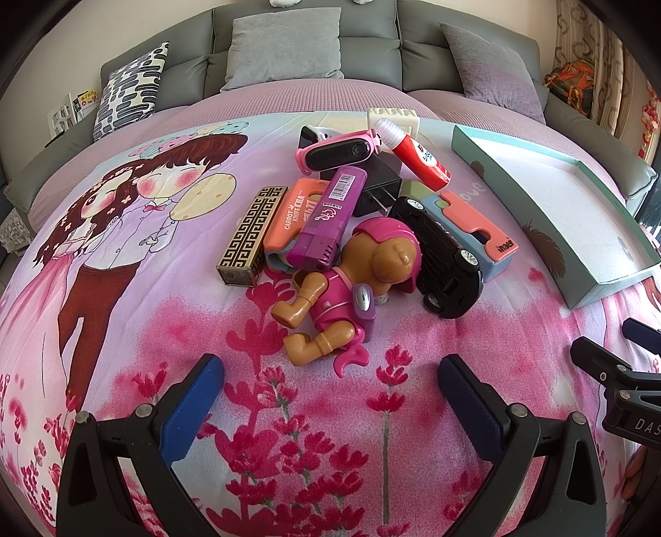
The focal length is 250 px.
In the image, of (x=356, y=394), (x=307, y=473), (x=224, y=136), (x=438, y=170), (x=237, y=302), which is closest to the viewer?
(x=307, y=473)

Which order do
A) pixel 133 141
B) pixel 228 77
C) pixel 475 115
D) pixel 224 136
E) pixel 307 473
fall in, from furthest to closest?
pixel 228 77
pixel 133 141
pixel 475 115
pixel 224 136
pixel 307 473

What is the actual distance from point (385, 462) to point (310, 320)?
2.73 inches

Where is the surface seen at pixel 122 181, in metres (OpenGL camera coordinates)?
(-0.262, 0.130, -0.221)

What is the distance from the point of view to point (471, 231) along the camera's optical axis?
0.13 meters

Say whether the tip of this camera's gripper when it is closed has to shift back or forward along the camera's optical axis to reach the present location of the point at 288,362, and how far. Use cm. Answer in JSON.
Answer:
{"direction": "back", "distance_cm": 2.5}

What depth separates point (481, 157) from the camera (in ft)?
0.62

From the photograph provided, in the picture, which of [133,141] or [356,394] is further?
[133,141]

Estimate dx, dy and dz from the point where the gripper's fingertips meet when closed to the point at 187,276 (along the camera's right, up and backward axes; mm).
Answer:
(-84, 40, -4)

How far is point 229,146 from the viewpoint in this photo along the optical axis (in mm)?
246

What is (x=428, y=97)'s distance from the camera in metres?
0.60

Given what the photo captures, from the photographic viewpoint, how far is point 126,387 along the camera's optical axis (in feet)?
0.30

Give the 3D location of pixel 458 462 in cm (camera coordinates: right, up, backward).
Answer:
(5.1, -7.0, -7.3)

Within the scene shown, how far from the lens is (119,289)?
0.422 feet

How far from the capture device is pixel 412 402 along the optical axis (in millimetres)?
92

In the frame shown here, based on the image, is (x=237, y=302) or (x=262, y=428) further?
(x=237, y=302)

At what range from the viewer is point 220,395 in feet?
0.31

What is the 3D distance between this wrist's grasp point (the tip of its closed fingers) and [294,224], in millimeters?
69

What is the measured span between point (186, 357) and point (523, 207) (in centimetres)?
24.5

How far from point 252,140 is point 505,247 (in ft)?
0.89

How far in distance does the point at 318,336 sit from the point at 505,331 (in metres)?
0.10

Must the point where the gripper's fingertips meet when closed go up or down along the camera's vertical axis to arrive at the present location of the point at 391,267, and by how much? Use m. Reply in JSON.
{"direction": "up", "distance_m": 0.042}

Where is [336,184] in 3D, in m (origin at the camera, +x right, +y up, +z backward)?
(0.004, 0.057, -0.136)

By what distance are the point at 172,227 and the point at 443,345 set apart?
198 millimetres

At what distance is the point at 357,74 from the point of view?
0.66 meters

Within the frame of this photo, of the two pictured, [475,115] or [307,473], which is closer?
[307,473]
